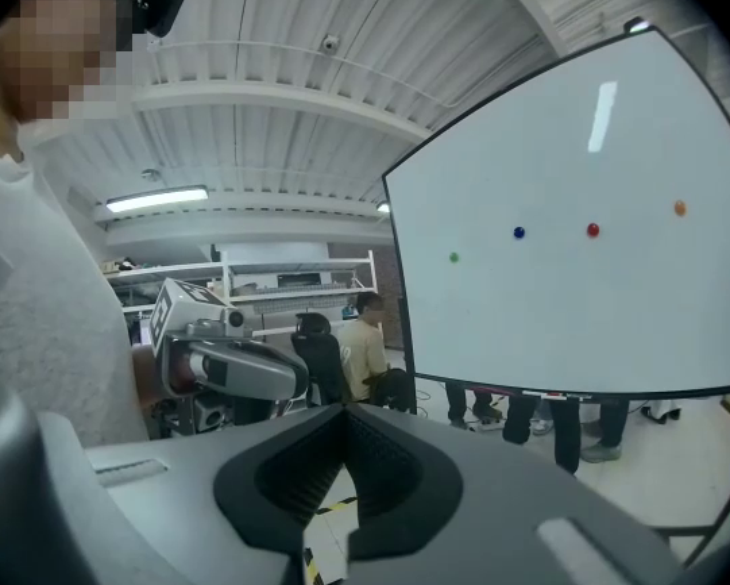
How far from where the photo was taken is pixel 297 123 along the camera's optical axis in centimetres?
158.1

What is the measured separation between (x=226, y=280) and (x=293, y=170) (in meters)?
1.514

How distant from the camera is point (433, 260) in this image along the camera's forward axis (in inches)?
28.85

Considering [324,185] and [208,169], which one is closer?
[208,169]

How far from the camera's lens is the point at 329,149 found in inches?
79.47

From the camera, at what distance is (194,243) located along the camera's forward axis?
247.2cm

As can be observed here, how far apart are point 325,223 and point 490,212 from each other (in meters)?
3.159

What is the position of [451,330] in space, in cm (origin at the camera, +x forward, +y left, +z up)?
(68.2, -30.4, -12.9)

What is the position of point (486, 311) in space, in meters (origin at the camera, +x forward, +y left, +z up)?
(0.584, -0.377, -0.054)

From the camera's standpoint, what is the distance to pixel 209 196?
2108mm

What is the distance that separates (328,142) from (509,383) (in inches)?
97.49

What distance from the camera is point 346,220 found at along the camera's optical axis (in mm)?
3608

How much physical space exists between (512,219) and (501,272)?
0.511 feet

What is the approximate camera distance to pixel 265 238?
300.9 cm

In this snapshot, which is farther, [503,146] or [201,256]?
[201,256]

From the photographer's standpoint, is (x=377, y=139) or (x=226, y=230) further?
(x=226, y=230)

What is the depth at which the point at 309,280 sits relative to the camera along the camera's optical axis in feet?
17.984

